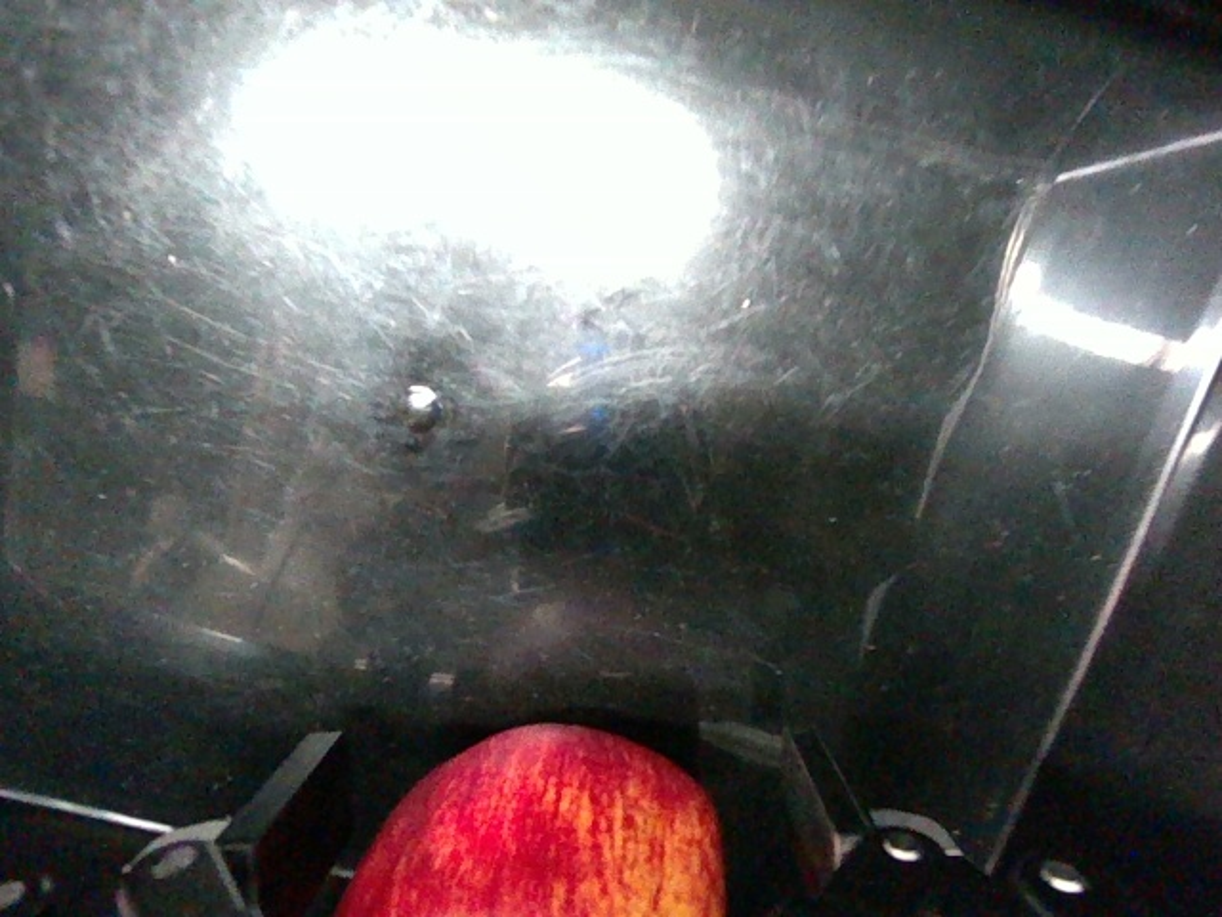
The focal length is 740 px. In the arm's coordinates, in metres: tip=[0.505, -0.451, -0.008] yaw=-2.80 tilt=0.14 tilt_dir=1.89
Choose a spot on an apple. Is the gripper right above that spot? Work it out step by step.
Apple: pixel (554, 820)
Going straight down, the gripper lands at: (570, 746)
Offset right in the image ≈ 0.000 m
Offset up in the image ≈ 0.015 m (measured in the arm's xy plane; from this camera angle, the point appears below the landing spot)
Image right, in the arm's axes = (cos(yaw), sin(yaw)) = (cos(-2.80), sin(-2.80)) = (-0.942, -0.335)
Image up, in the arm's axes = (-sin(yaw), cos(yaw)) = (0.335, -0.942)
Move = offset right * image right + offset up * image up = 0.000 * (-0.942, -0.335) + 0.015 * (0.335, -0.942) = (0.005, -0.014) m
Target = tip + move = (0.505, -0.451) + (0.005, -0.014) = (0.510, -0.465) m
Length of the move = sqrt(0.005^2 + (-0.014)^2) = 0.015 m
Lined up (within 0.02 m)? 0.015 < 0.02, so yes
